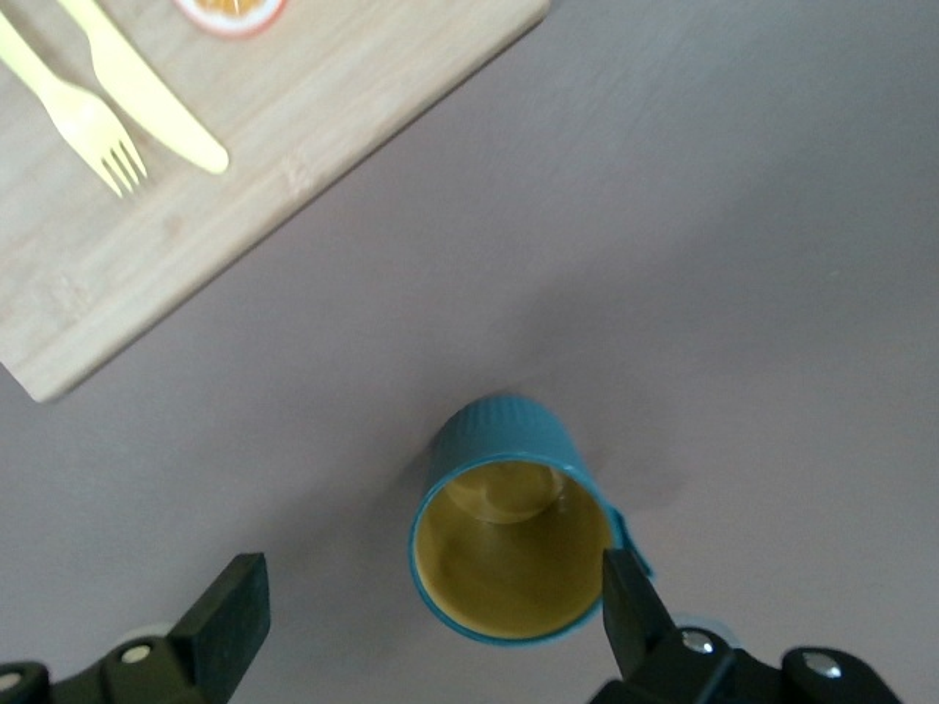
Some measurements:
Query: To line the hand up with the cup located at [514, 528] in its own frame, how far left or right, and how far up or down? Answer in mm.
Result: 33 to the right and 44 down
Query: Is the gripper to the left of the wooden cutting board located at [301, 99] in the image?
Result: no
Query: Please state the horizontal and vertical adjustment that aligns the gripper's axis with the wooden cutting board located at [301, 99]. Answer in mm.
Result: 67 to the left and 165 up
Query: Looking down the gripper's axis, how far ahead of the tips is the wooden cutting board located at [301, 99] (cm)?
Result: 11.7
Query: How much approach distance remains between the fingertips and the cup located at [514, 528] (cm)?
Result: 12.3
